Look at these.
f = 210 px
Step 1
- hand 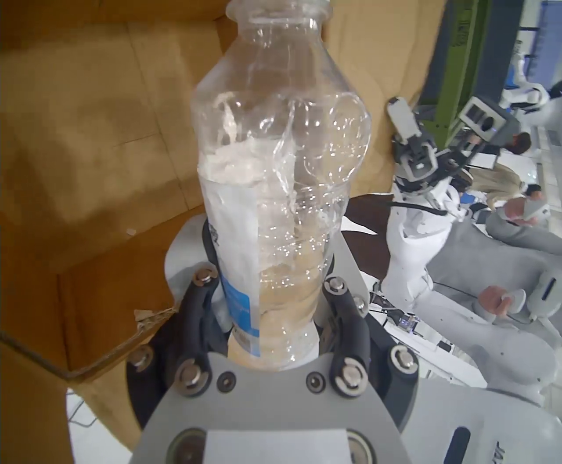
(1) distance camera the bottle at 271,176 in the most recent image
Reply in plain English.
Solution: The depth of the bottle at 271,176 in the most recent image is 0.064 m.
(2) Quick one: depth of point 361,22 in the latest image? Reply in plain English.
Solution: From the lens, point 361,22 in the latest image is about 0.184 m away.
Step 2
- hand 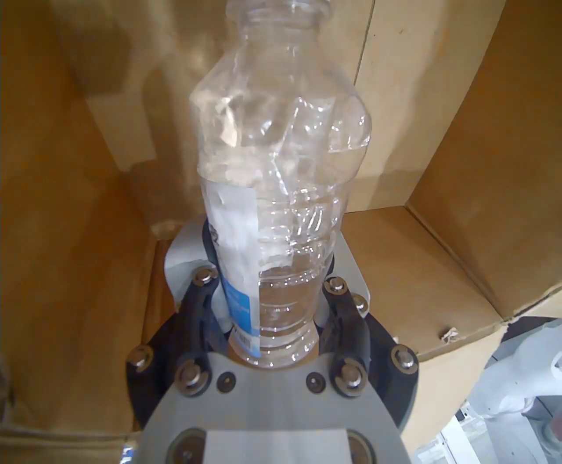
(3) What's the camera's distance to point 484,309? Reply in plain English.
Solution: The range from the camera to point 484,309 is 0.170 m.
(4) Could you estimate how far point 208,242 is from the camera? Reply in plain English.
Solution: Point 208,242 is at a depth of 0.101 m.
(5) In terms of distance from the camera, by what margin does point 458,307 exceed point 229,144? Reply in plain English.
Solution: Point 458,307 is more remote from the camera than point 229,144 by 0.109 m.
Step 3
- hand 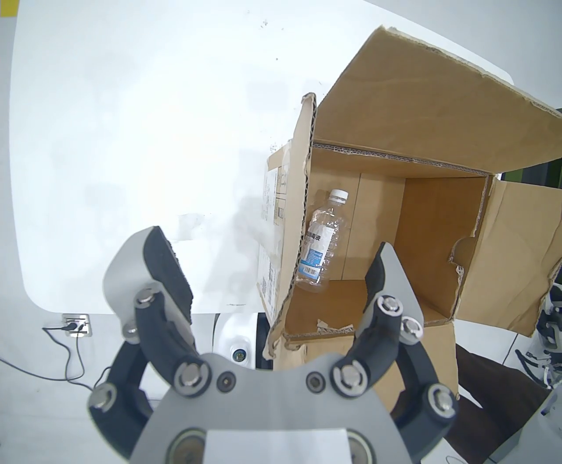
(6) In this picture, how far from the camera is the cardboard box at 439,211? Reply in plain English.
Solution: The camera is separated from the cardboard box at 439,211 by 0.356 m.
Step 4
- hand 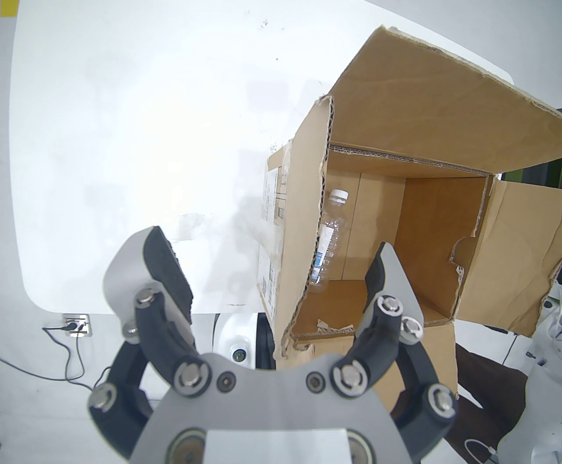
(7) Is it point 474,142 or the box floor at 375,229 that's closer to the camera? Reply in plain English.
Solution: Comparing point 474,142 and the box floor at 375,229, the smaller distance from the camera belongs to point 474,142.
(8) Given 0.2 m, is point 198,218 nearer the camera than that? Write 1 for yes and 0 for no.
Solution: 0
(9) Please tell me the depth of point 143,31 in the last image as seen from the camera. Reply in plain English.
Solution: Point 143,31 in the last image sits 0.280 m from the camera.
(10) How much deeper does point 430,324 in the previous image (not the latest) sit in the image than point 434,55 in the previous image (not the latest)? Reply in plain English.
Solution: Point 430,324 in the previous image (not the latest) is farther from the camera than point 434,55 in the previous image (not the latest) by 0.216 m.
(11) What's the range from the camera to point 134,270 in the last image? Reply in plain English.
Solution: The depth of point 134,270 in the last image is 0.087 m.
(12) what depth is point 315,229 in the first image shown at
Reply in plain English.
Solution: The picture puts point 315,229 in the first image shown at a depth of 0.077 m.
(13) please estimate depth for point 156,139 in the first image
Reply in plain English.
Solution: Point 156,139 in the first image has a depth from the camera of 0.257 m.
